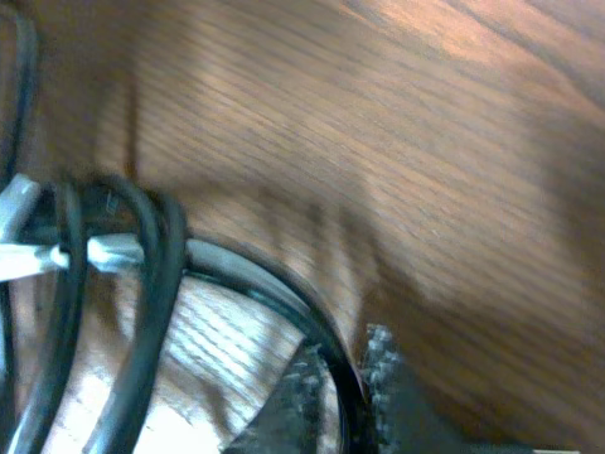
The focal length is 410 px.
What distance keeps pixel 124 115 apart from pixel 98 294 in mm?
65

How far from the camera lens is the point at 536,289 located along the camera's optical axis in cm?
11.0

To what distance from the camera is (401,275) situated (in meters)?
0.119

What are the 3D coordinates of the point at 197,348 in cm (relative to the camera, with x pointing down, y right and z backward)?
(3.7, -3.2, -12.8)

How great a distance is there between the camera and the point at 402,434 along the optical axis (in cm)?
6.0

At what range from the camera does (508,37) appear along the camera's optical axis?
0.130 metres

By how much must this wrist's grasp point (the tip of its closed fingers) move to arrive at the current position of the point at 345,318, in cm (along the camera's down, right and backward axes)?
(-0.8, 0.5, -2.5)

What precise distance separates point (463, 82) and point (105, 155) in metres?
0.127

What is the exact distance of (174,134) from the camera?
0.149 metres

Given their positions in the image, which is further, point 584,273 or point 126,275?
point 126,275

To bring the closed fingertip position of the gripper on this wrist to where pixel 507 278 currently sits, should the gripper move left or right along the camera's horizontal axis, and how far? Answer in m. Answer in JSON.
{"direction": "right", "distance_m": 0.051}

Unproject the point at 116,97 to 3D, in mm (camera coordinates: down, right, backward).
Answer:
(-48, -69, -158)

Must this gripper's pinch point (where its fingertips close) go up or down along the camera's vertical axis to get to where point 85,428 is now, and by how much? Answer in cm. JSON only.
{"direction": "down", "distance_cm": 2.7}

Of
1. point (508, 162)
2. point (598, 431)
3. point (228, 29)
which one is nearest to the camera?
point (598, 431)

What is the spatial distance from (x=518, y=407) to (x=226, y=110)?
13.0 cm

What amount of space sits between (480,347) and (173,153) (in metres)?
0.118

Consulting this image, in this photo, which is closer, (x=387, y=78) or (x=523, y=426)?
(x=523, y=426)

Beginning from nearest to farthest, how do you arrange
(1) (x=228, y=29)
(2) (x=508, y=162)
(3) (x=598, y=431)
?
(3) (x=598, y=431), (2) (x=508, y=162), (1) (x=228, y=29)

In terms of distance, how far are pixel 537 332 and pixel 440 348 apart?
0.088 ft

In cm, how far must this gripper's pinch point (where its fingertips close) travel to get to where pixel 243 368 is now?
3.8

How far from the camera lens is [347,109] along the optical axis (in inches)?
5.36

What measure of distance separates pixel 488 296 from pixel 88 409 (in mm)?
125

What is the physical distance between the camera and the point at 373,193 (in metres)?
0.127

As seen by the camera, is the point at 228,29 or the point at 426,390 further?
the point at 228,29

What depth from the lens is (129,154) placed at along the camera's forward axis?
15.1 cm

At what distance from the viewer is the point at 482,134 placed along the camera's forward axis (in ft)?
0.406

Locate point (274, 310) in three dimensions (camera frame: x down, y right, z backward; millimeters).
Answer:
(25, -8, -124)
